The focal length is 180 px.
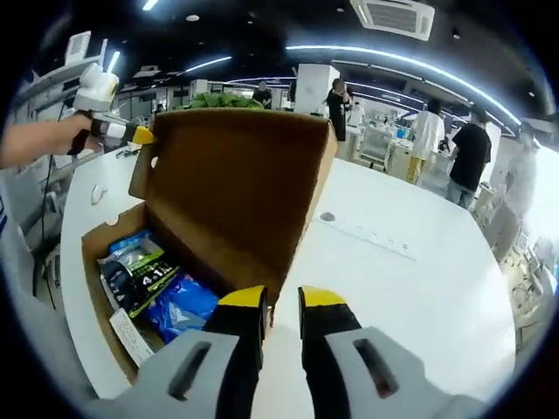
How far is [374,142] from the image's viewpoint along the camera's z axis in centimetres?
256.0

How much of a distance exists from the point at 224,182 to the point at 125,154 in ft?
3.862

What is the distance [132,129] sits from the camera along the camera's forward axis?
20.1cm

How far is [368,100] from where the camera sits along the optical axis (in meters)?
4.787

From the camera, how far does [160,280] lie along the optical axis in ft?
0.639

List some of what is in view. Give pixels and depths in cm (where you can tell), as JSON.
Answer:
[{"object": "white power strip", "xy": [371, 237], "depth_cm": 38.6}, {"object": "white paper slip", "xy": [131, 336]}, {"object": "blue soft packet", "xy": [179, 305], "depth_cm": 16.0}]

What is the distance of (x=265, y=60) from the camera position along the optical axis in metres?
4.128

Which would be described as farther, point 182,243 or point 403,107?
point 403,107

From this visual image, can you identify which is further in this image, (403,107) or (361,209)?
(403,107)

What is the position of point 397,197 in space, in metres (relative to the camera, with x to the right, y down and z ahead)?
(0.447, -0.034, 0.598)

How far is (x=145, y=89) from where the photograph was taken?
3959 mm

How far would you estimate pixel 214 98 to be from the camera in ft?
1.519

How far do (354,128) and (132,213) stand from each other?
11.497 ft

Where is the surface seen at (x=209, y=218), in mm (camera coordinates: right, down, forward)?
(-82, 14, 202)

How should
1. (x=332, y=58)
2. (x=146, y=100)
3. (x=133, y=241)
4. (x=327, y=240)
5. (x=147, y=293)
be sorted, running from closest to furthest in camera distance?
(x=147, y=293), (x=133, y=241), (x=327, y=240), (x=332, y=58), (x=146, y=100)

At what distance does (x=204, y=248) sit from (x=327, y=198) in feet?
1.350

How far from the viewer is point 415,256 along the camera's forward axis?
1.090 feet

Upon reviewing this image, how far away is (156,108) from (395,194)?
690.7 cm
